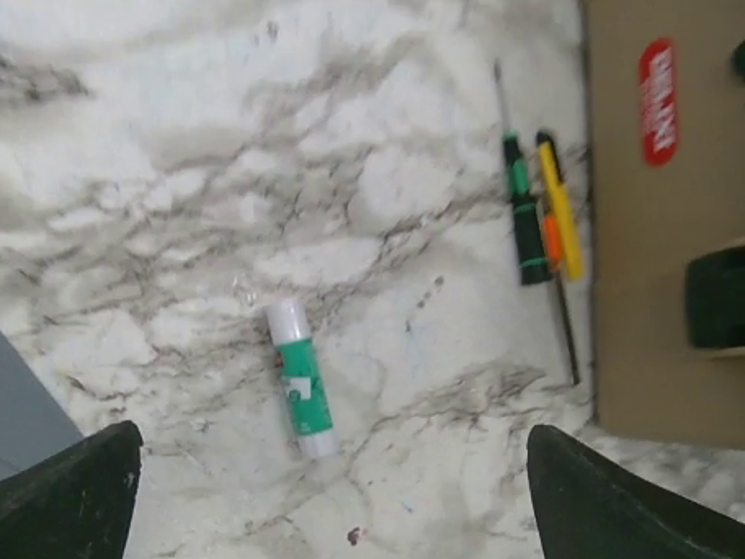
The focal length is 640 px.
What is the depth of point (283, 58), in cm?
34.6
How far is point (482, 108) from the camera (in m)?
0.412
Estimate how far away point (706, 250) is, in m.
0.360
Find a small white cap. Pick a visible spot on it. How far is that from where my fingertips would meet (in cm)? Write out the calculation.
Where the fingertips would meet: at (334, 440), depth ~ 14.9 cm
Small white cap: at (286, 319), depth ~ 32.5 cm
Forward = object depth - fingertip depth = 32.5 - 14.9 = 17.6 cm
Right of the fingertips ~ -3.2 cm
Down from the fingertips ~ -3.9 cm
Total distance = sqrt(forward**2 + right**2 + down**2) = sqrt(17.6**2 + (-3.2)**2 + (-3.9)**2) = 18.3 cm
